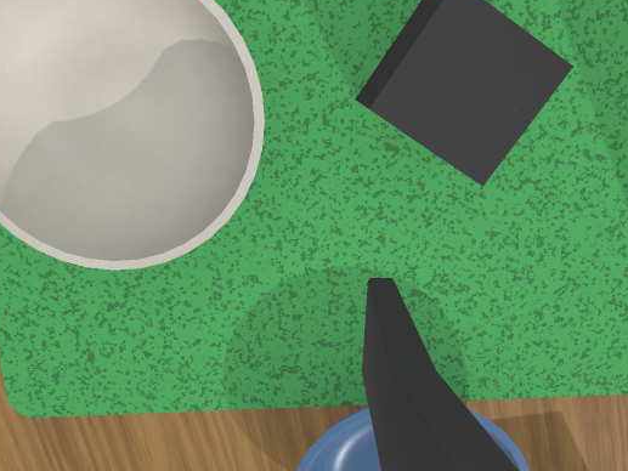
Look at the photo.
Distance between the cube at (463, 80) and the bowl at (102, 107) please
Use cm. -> The 3D distance between the cube at (463, 80) and the bowl at (102, 107) comes to 11.4cm.
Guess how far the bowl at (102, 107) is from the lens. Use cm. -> The depth of the bowl at (102, 107) is 18.9cm.
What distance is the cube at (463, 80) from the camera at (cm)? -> Measured from the camera, the cube at (463, 80) is 15.7cm away.
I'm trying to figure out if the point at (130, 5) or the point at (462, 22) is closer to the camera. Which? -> Looking at the point at (130, 5) and the point at (462, 22), the camera sits closer to the point at (462, 22).
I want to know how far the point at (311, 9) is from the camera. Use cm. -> Measured from the camera, the point at (311, 9) is 18.7cm away.
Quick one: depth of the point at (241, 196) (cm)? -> The picture puts the point at (241, 196) at a depth of 17.7cm.
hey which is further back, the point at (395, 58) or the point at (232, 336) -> As for the point at (395, 58) and the point at (232, 336), the farther away is the point at (232, 336).
